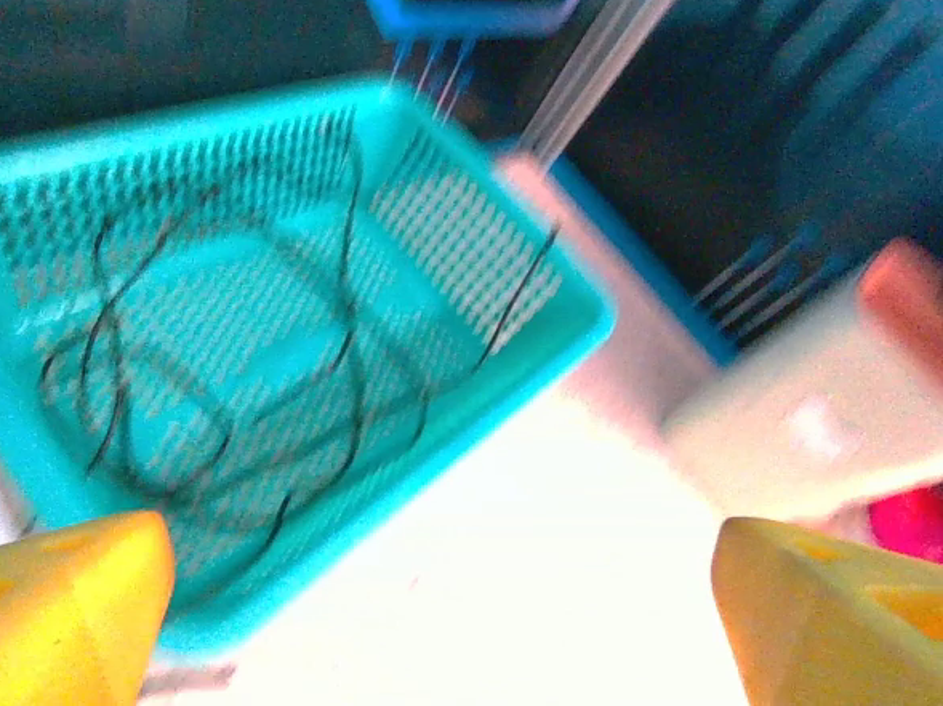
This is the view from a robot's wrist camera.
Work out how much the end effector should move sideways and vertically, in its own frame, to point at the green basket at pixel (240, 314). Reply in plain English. To center the green basket at pixel (240, 314) on the tool axis, the gripper moves 139 millimetres to the left and 120 millimetres down.
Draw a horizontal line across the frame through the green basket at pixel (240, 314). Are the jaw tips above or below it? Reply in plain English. In the frame, the jaw tips are below the green basket at pixel (240, 314).
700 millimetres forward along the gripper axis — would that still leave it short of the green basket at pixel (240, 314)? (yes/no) No.
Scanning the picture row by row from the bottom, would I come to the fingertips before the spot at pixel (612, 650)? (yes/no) No.
